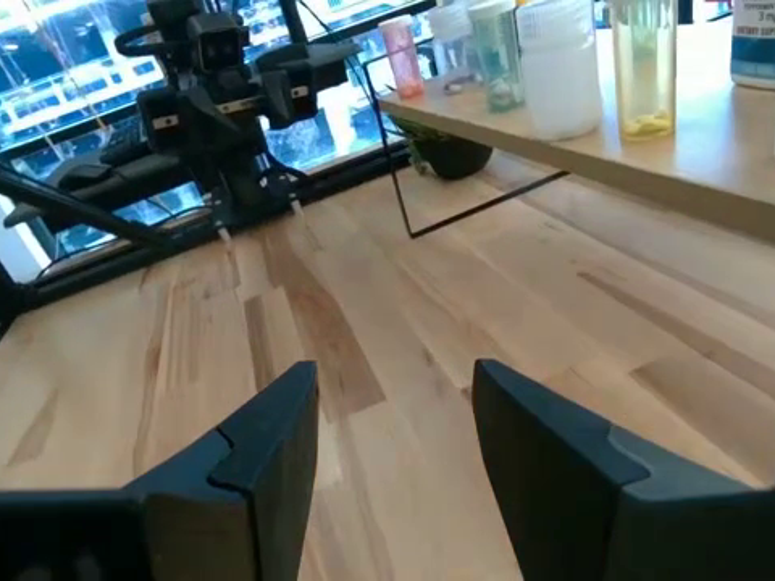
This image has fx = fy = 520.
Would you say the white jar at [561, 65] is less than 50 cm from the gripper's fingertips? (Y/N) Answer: Y
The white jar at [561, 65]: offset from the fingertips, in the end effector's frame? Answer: 8.5 cm to the right, then 6.9 cm up, then 16.5 cm forward
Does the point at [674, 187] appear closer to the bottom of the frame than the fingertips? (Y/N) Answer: N
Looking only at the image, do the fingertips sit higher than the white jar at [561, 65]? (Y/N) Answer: N
